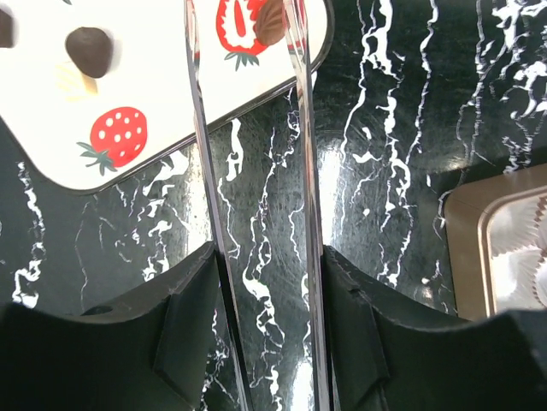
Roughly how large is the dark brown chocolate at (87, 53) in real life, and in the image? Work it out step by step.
Physical size ~ 3.2 cm
Endpoints: (76, 65), (107, 34)
Size in pixels = sqrt((107 - 76)**2 + (65 - 34)**2) = 44 px
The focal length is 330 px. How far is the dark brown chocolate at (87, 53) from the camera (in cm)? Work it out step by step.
Distance from the camera = focal length * physical size / size in pixels = 330 * 3.2 / 44 = 24.0 cm
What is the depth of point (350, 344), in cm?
8.9
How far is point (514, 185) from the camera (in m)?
0.252
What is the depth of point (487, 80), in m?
0.267
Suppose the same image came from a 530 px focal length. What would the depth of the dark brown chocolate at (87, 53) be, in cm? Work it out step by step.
Distance from the camera = focal length * physical size / size in pixels = 530 * 3.2 / 44 = 38.5 cm
